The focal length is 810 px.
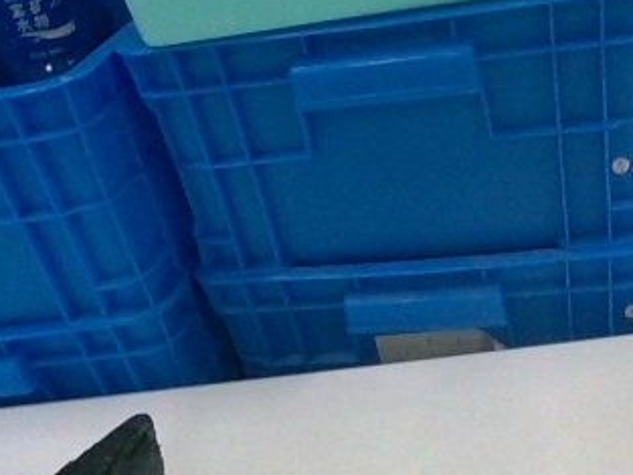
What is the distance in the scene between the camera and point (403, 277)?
533mm

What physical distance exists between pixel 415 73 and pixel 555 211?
12.7cm

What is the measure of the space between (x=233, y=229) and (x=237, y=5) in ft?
0.486

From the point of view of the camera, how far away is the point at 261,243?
1.779 ft

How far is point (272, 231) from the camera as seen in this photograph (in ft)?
1.748

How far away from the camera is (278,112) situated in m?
0.490

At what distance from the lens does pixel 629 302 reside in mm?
516

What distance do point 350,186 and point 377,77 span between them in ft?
0.262

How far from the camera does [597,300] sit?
516mm

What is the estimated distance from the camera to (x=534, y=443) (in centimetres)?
43.4

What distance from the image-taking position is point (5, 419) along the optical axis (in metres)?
0.564

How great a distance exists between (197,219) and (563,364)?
252mm

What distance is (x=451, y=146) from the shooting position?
48.3 cm

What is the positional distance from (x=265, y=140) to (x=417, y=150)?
0.302 feet

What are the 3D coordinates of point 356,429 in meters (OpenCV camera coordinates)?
(0.024, 0.114, 0.477)

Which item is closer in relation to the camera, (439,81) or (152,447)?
(152,447)

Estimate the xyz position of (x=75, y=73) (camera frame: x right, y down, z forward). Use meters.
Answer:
(-0.131, -0.090, 0.471)

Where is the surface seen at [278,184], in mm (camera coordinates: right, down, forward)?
(-23, -32, 517)

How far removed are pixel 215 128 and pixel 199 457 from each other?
0.645ft

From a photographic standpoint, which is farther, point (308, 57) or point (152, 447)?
point (308, 57)
